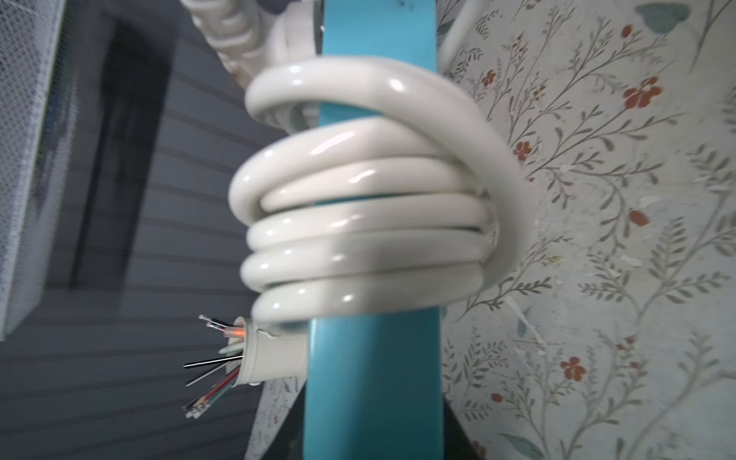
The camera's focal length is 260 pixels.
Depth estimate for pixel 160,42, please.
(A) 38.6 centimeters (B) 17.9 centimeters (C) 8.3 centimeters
A
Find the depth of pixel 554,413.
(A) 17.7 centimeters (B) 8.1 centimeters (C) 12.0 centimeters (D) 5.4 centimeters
A
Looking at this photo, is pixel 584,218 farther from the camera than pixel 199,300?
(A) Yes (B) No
B
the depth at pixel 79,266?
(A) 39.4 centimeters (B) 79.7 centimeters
A
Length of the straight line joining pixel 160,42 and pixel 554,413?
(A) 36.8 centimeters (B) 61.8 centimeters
B
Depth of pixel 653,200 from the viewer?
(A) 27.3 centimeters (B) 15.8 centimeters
B
